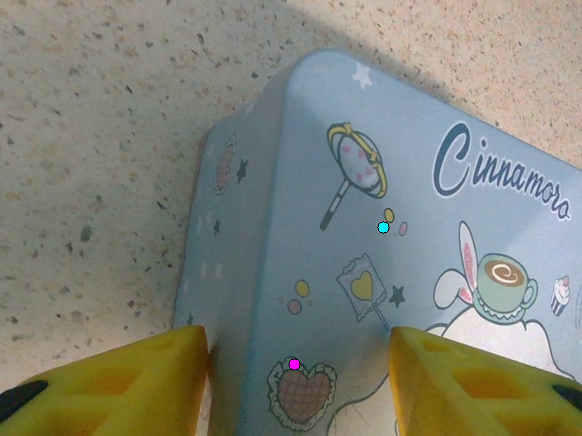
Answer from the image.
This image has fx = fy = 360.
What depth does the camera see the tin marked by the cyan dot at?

3.7 inches

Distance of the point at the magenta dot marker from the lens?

3.2 inches

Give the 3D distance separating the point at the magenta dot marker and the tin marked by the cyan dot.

1.6 inches

